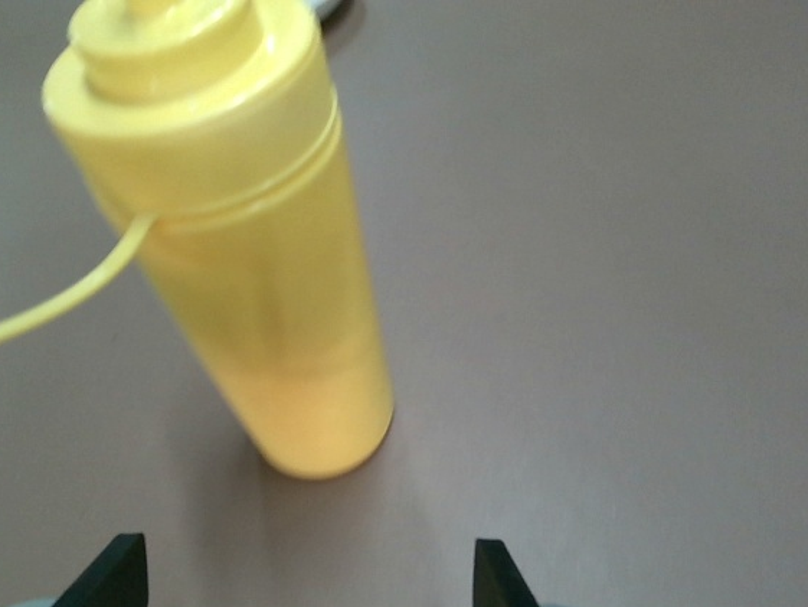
Give me the in-plane correction for aiming the gripper at the yellow bottle. I need it in meters. Digits only. Positive means right and up.
=> [-0.02, +0.11]
